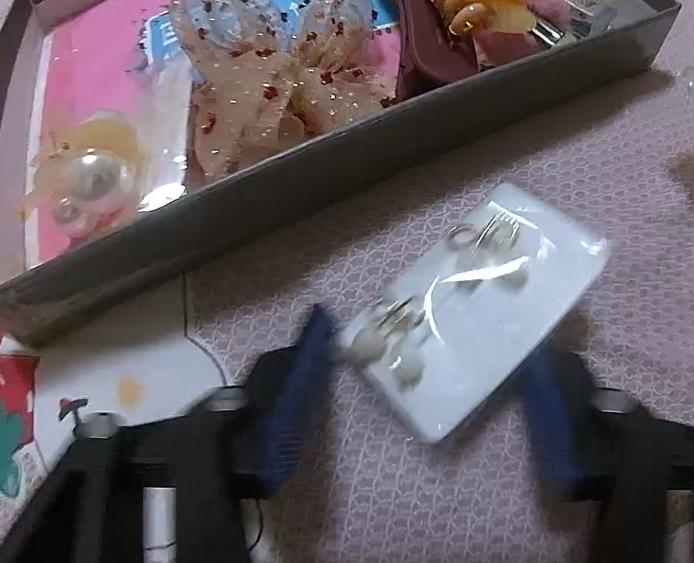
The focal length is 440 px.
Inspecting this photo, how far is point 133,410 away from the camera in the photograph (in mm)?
121

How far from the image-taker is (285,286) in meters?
0.131

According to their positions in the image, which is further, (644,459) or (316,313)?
(316,313)

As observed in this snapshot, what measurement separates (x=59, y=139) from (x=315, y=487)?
0.439ft

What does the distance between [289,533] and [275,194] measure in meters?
0.092

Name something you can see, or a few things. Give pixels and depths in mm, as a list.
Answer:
- jewelry box [304,189]: 123 mm
- earring card [476,304]: 105 mm
- pink bedspread [669,197]: 128 mm

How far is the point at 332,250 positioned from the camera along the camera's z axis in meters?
0.134

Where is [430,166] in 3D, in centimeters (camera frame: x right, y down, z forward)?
(2.7, -3.8, 14.1)

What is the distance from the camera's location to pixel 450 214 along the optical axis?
134 millimetres

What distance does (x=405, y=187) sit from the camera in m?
0.139

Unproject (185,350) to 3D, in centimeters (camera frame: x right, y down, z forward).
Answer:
(-4.9, 2.2, 12.7)

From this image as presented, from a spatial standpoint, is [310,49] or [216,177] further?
[310,49]

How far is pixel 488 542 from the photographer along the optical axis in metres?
0.097

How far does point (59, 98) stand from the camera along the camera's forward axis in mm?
180

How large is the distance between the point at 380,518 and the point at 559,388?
0.187 ft

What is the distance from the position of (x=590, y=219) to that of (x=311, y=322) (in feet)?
0.310

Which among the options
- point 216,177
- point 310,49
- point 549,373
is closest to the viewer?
point 549,373

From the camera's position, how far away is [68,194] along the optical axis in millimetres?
123
